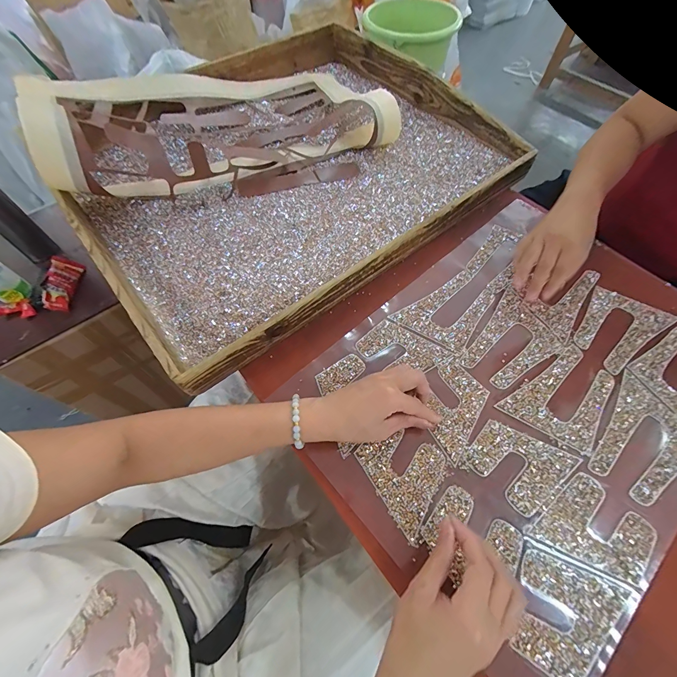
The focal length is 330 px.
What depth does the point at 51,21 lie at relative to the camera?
3.987 feet

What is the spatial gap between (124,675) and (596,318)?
62.2cm

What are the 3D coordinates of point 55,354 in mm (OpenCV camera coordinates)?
(-595, 34, 685)

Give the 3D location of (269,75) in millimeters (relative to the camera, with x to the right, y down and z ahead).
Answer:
(-159, -603, 747)

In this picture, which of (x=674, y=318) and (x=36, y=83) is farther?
(x=36, y=83)

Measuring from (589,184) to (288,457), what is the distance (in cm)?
61.5

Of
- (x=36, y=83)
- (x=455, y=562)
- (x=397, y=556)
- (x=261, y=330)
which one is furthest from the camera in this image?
(x=36, y=83)

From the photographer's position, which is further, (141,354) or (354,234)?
(141,354)

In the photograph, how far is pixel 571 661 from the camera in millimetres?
298

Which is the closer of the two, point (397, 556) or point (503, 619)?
point (503, 619)

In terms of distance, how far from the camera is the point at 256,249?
527 millimetres

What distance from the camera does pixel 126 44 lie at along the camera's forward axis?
4.640ft

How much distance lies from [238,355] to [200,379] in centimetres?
5.3

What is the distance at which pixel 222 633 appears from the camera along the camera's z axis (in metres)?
0.346

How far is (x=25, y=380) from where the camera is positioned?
2.220 ft

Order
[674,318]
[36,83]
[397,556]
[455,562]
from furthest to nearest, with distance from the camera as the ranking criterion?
[36,83]
[674,318]
[397,556]
[455,562]

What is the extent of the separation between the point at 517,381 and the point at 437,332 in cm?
12.0

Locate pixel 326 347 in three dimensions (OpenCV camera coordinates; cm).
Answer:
(-1.7, 1.3, 45.7)

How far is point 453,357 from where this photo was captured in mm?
447

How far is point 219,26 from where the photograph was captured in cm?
119.6

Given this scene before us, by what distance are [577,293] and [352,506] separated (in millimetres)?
446

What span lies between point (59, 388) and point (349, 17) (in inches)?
71.40

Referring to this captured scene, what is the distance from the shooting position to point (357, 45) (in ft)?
2.377
